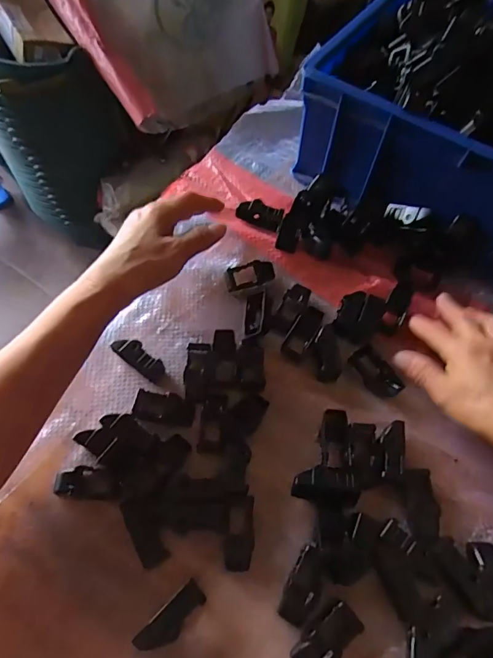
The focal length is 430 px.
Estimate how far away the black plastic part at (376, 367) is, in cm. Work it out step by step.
Edges: (356, 349), (394, 397)
Actual span: about 5.4 cm
Span in the image = sqrt((394 - 356)^2 + (397 - 349)^2) = 61 px
Depth = focal length * actual span / span in the image = 430 * 5.4 / 61 = 38.1 cm
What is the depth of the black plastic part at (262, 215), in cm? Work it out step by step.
Edges: (238, 205), (281, 223)
Actual span: about 5.0 cm
Span in the image = sqrt((281 - 238)^2 + (223 - 205)^2) = 47 px
Depth = focal length * actual span / span in the image = 430 * 5.0 / 47 = 45.7 cm
